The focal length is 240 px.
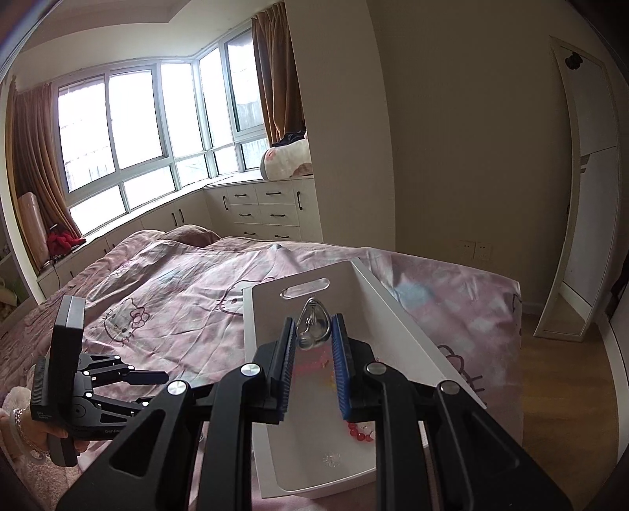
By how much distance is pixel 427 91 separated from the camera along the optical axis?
2.312 feet

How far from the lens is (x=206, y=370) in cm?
34.1

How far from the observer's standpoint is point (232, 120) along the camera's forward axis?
2199 mm

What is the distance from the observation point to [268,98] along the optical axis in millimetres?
1757

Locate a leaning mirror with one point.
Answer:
[578, 197]

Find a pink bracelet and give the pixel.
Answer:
[305,368]

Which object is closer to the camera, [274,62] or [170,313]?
[170,313]

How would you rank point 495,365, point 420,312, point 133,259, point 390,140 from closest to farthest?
point 495,365, point 420,312, point 133,259, point 390,140

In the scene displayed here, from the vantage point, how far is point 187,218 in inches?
77.82

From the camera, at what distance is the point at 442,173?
862 mm

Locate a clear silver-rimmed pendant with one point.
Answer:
(313, 323)

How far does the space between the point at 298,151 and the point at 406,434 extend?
5.084ft

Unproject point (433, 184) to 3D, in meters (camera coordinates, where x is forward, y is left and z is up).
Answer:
(0.903, -0.508, 0.328)

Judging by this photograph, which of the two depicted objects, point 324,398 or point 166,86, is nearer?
point 324,398

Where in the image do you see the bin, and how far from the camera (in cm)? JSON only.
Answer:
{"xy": [275, 315], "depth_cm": 38.2}

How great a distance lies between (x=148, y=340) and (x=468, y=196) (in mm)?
1198

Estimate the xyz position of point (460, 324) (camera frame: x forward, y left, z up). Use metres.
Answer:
(0.314, -0.225, -0.097)

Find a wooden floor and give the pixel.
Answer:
[558,385]

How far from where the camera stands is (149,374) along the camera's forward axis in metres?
0.214

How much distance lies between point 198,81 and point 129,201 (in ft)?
5.624

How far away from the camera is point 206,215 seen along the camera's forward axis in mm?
2160

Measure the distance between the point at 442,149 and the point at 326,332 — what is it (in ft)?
3.239
